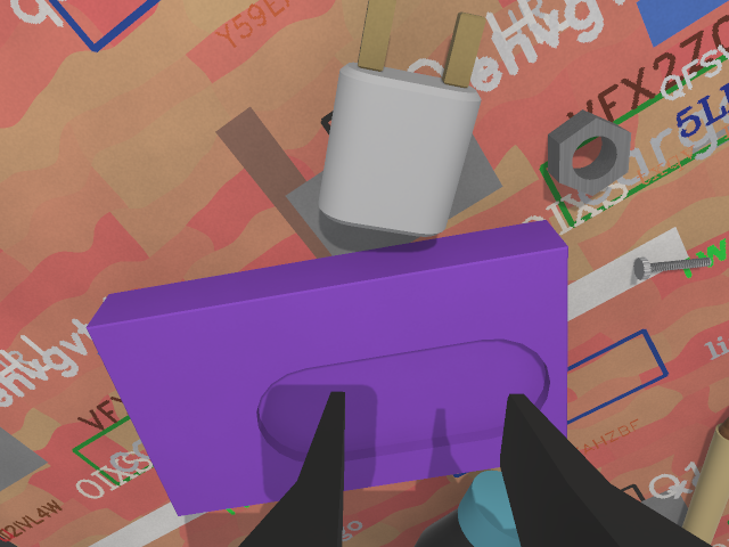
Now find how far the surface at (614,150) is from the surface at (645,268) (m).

0.04 m

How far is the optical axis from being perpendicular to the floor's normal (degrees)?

61 deg

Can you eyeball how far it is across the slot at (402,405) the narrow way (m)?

0.04 m

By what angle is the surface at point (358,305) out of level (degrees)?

0 deg

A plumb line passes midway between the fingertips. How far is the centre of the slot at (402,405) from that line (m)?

0.05 m

